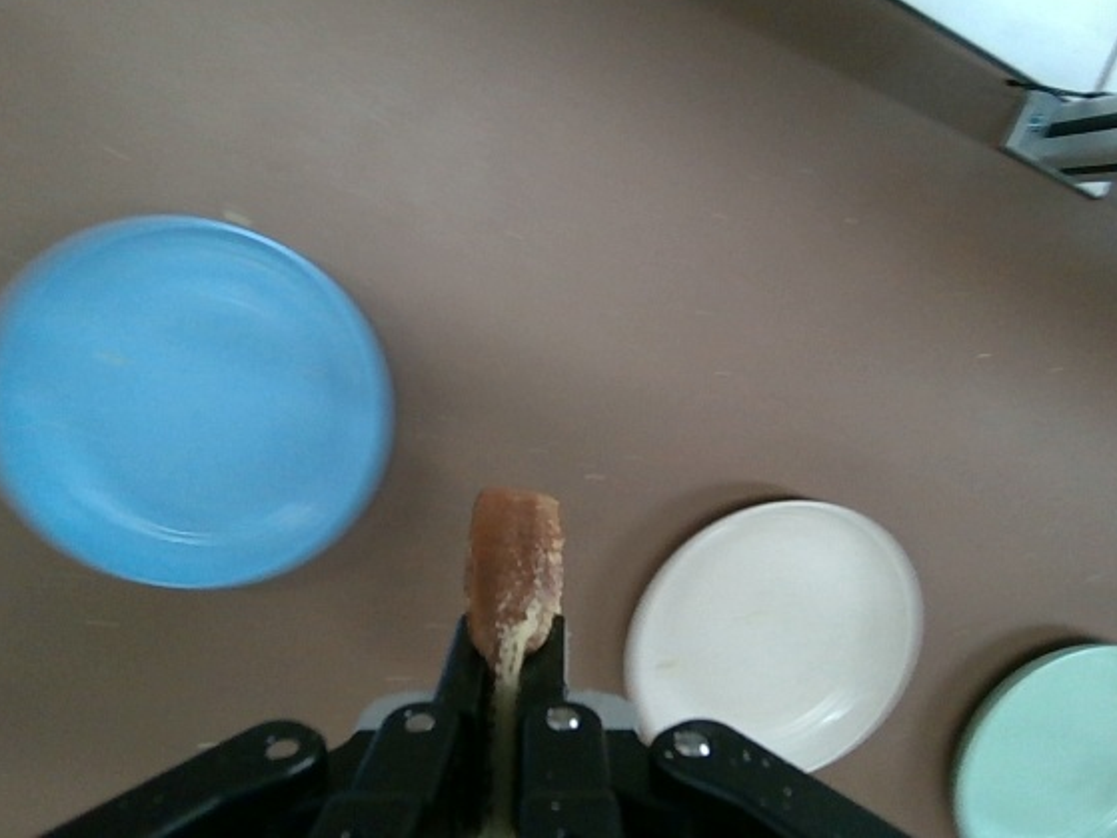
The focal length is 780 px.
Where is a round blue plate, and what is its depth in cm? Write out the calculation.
Pixel: (180, 403)
Endpoints: (131, 578), (232, 226)
Apparent size = sqrt((232 - 131)**2 + (578 - 226)**2) = 366 px
Actual size ~ 19.8 cm
Distance from the camera = focal length * actual size / apparent size = 780 * 19.8 / 366 = 42.2 cm
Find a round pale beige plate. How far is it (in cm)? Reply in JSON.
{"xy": [776, 633], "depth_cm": 51.7}
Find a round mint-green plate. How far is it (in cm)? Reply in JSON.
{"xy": [1080, 751], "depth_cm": 58.0}
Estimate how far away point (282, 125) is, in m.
0.41
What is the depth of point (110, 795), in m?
0.46
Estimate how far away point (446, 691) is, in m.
0.13
